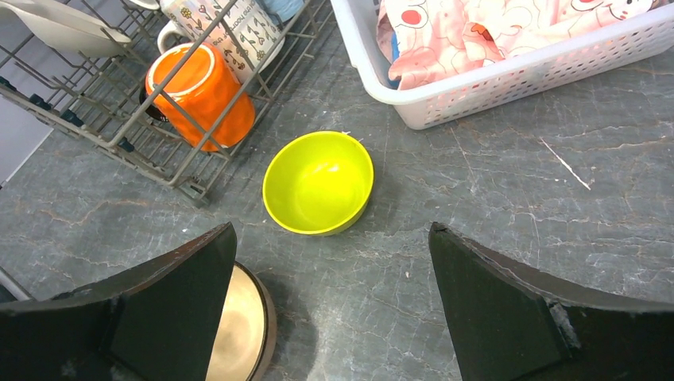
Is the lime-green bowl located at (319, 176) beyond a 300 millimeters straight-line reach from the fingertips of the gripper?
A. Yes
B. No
B
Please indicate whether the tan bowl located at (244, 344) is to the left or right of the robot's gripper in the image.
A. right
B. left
B
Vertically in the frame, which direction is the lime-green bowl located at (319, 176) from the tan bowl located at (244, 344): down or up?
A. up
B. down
A
